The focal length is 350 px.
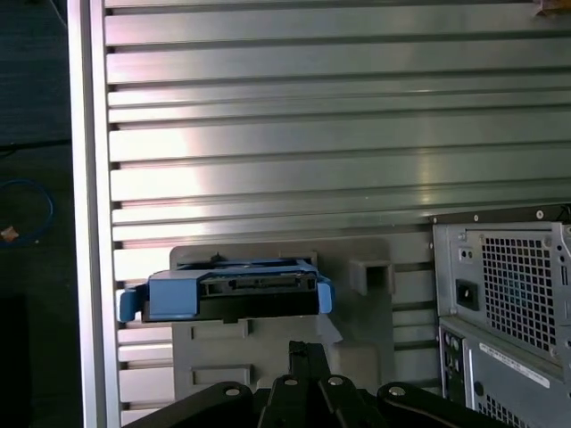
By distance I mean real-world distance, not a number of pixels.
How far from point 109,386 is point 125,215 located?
0.169 metres

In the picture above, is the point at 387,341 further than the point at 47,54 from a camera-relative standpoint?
No

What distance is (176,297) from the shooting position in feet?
0.634

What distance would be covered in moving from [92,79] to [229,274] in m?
0.275

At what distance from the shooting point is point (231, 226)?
35.4 centimetres

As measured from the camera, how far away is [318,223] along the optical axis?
1.172ft

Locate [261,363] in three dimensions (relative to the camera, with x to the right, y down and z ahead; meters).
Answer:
(-0.023, 0.142, 0.343)

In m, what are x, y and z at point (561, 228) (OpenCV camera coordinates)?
(0.154, 0.006, 0.195)

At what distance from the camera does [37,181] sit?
113.9 centimetres

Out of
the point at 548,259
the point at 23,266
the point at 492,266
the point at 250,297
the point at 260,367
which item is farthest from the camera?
the point at 23,266

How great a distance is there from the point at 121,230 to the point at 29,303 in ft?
3.417

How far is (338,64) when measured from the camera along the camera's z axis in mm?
362

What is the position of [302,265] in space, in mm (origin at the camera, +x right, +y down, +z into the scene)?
(13, 37, 279)

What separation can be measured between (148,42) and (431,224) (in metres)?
0.344

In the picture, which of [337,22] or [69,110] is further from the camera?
[69,110]

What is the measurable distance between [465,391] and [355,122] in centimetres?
26.8

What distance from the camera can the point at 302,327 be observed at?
13.63 inches

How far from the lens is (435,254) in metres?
0.350

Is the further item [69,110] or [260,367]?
[69,110]

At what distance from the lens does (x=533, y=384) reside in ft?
0.727

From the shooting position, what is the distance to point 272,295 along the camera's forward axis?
19.9cm

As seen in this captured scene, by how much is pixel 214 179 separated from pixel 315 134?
112 millimetres

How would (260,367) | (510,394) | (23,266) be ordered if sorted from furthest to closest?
(23,266)
(260,367)
(510,394)
